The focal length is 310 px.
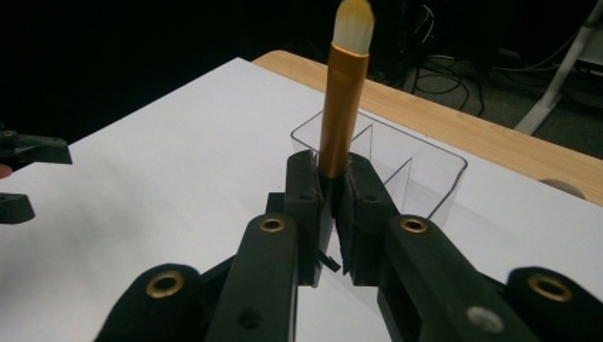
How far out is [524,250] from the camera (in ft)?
0.887

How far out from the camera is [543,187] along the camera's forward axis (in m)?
0.313

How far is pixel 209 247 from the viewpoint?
1.029 ft

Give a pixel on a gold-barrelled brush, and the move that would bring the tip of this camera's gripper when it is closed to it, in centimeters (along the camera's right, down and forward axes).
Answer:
(343, 107), offset (0.2, -2.3, -3.2)

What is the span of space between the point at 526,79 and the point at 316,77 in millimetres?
1580

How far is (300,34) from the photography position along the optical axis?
152.4 centimetres

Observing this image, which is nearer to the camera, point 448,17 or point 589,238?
point 589,238

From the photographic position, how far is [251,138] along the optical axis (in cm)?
42.9

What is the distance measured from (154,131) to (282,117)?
19.7 cm

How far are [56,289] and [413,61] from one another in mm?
1798

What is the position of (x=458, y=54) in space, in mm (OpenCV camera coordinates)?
(909, -667, 1769)

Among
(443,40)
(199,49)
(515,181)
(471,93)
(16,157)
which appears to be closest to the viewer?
(16,157)

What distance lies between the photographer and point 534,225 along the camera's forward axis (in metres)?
0.285

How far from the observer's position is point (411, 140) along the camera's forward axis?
0.798ft

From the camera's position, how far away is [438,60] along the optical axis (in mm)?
1818

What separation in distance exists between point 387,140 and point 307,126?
6.9cm

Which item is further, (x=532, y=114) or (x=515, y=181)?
(x=532, y=114)

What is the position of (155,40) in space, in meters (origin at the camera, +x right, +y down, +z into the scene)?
(-0.484, -0.434, 1.026)
